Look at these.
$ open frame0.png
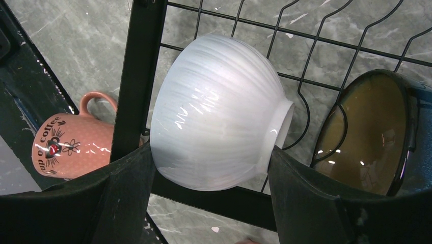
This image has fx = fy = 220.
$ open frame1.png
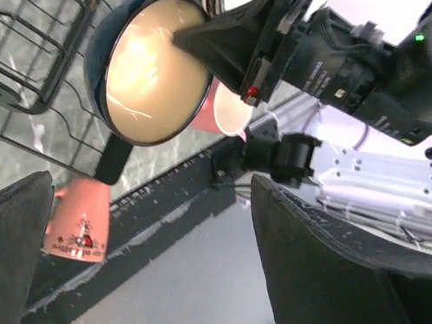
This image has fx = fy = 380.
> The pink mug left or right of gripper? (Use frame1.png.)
Left
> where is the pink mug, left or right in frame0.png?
Left
